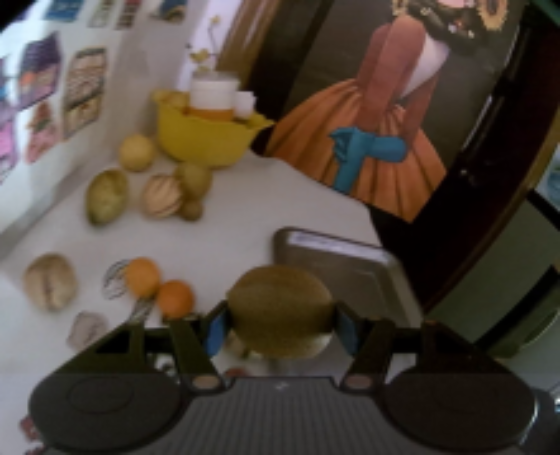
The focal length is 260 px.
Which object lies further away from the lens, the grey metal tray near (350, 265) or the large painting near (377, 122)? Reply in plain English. Of the grey metal tray near (350, 265) and the large painting near (377, 122), the more distant from the viewpoint is the large painting.
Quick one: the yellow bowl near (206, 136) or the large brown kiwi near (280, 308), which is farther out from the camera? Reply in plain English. When the large brown kiwi near (280, 308) and the yellow bowl near (206, 136) are compared by camera distance, the farther is the yellow bowl.
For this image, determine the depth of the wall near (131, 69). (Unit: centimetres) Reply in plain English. Judging by eye, the wall near (131, 69) is 25.8 cm from the camera.
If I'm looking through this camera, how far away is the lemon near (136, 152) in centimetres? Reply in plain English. From where the picture was taken, the lemon near (136, 152) is about 31.1 cm away.
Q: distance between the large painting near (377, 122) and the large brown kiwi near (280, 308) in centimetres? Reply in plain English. Straight-line distance, the large painting near (377, 122) to the large brown kiwi near (280, 308): 74.1 cm.
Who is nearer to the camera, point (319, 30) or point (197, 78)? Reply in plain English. Looking at point (319, 30) and point (197, 78), the camera sits closer to point (197, 78).
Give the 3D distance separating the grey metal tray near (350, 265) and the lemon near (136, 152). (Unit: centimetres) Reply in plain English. The actual distance between the grey metal tray near (350, 265) and the lemon near (136, 152) is close to 34.4 cm.
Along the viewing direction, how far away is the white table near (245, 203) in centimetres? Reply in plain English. The distance between the lens and the white table near (245, 203) is 38.4 cm.
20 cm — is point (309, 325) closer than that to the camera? yes
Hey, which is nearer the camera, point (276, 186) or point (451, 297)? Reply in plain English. Between point (276, 186) and point (451, 297), the one that comes first in depth is point (276, 186).
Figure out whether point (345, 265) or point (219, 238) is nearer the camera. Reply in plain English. Looking at point (219, 238) and point (345, 265), what sits nearer the lens is point (219, 238).
